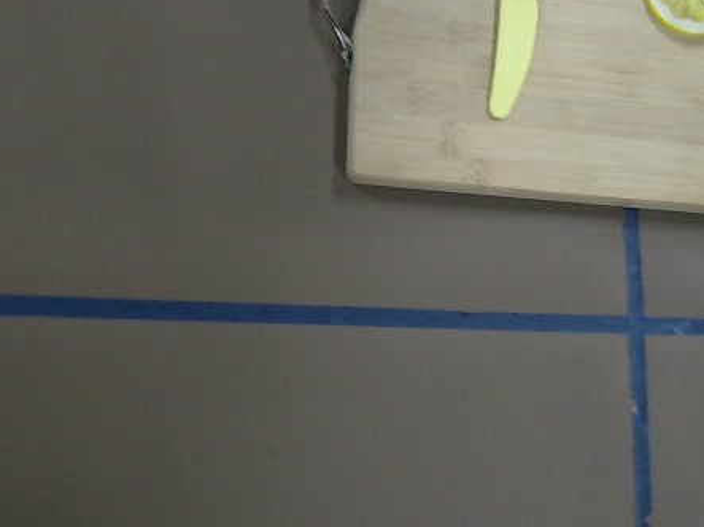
### Guess how far the surface at 137,38 is from the lens. Measure in cm.
38.7 cm

### At what distance from the camera does the surface at 234,176 appear? Measure in cm.
38.7 cm

### is the surface at 345,467 further away than 20 cm from cam
yes

### In this picture, how far from the camera is the surface at 320,403? Measure in cm.
38.1 cm

### depth of the surface at 517,118
Measure in cm.
39.6 cm

### How far from the camera would you say the surface at 615,430 is? Measure in cm.
40.3 cm

